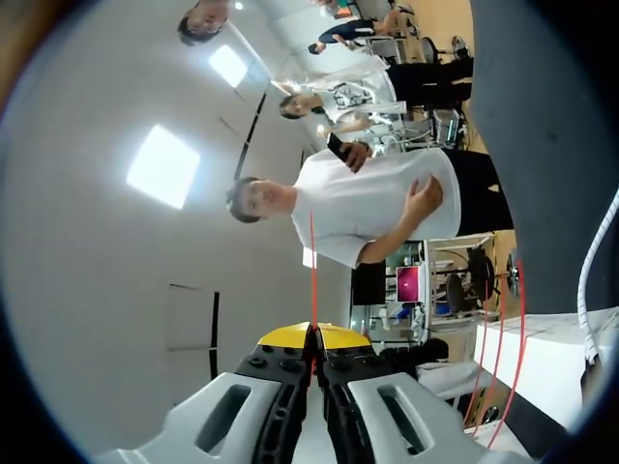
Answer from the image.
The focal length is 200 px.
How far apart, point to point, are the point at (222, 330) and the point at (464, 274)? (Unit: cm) 298.2 centimeters
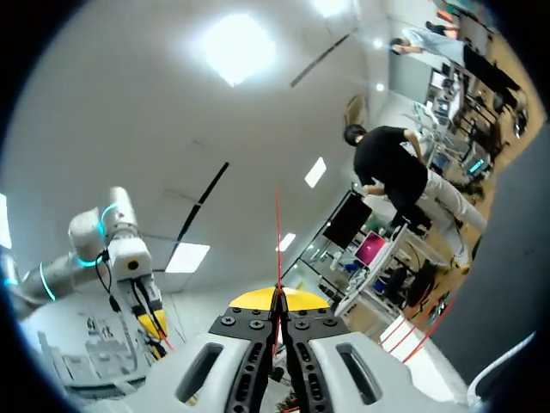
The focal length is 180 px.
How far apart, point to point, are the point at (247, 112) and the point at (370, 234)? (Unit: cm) 195.0 centimeters
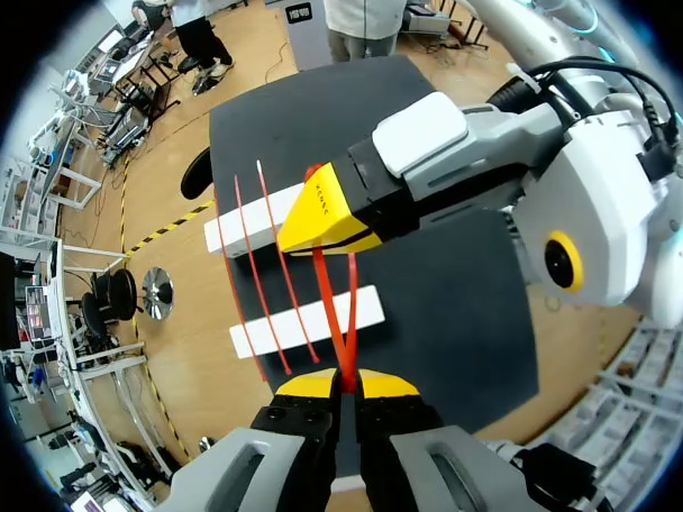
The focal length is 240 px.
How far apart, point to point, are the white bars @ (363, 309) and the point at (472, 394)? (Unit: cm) 39.1 centimeters
